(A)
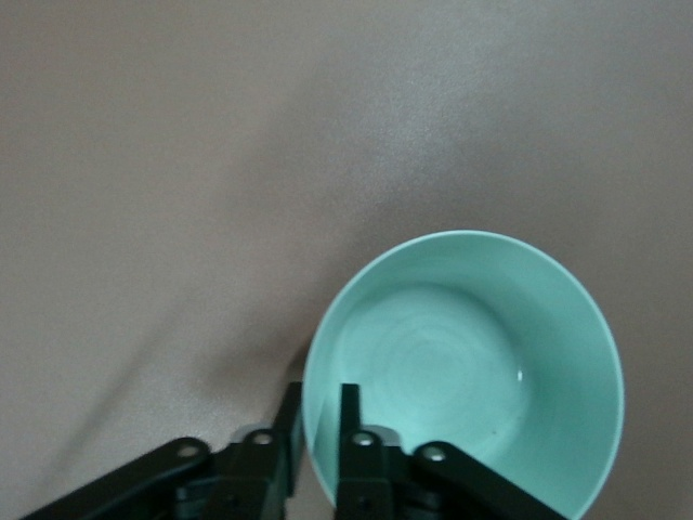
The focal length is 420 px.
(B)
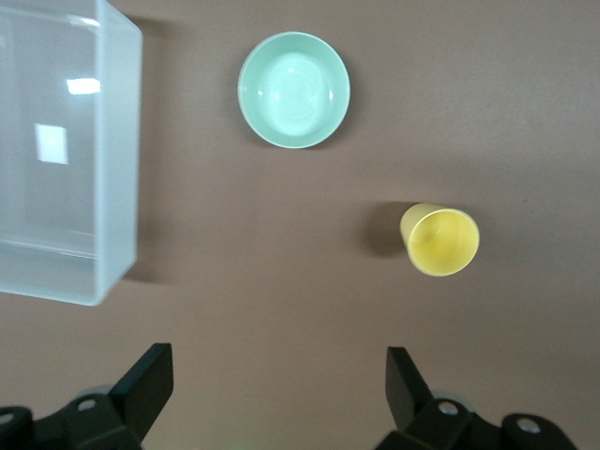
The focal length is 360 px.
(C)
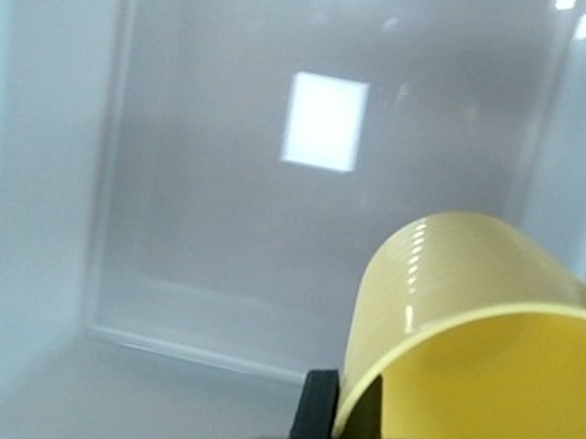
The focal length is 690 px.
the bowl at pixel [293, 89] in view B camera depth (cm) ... 43
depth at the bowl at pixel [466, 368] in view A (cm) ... 19
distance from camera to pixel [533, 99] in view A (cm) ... 21
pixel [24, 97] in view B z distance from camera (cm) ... 44
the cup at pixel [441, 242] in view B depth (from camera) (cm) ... 46
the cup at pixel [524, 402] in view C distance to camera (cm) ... 20
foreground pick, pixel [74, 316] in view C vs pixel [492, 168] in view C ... pixel [492, 168] in view C
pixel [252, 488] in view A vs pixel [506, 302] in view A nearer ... pixel [252, 488] in view A
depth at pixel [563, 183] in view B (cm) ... 46
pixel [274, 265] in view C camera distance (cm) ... 38
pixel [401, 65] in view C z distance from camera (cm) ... 33
